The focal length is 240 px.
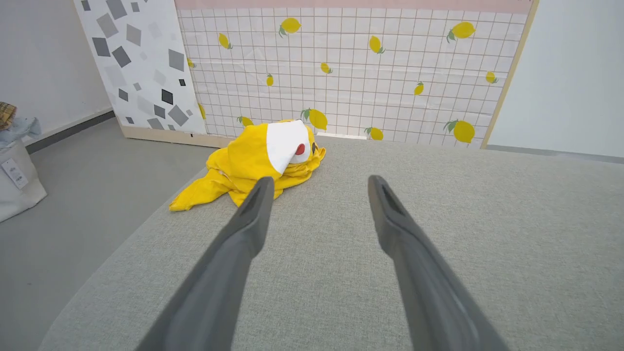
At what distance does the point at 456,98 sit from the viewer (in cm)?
85.8

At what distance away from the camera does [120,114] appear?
1.220 meters

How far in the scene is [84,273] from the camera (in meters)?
0.650

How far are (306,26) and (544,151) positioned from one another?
1.187m

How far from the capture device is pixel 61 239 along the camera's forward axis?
0.745 m

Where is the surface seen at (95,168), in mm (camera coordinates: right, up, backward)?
(-1008, -14, -1079)

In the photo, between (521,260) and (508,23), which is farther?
(508,23)

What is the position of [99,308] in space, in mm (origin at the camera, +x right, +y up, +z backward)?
(-215, -146, -230)

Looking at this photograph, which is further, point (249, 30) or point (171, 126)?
point (171, 126)

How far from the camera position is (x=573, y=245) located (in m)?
0.249

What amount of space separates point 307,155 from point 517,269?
26.8 centimetres

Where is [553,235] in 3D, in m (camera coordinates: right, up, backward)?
(0.282, -0.081, -0.262)

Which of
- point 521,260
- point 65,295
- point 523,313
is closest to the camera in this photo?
point 523,313

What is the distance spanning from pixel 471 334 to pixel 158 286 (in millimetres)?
286

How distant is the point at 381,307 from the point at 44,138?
1853 millimetres

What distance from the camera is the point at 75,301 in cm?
24.4

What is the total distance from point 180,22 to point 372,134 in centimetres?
88.2

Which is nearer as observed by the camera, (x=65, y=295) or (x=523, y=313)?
(x=523, y=313)

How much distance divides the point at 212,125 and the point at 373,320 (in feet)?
3.689

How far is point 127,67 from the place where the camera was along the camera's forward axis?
1.058m

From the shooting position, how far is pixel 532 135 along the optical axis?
1024 millimetres

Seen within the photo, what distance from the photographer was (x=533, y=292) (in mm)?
213

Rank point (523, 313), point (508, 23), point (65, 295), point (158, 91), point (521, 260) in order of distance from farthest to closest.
1. point (158, 91)
2. point (508, 23)
3. point (65, 295)
4. point (521, 260)
5. point (523, 313)
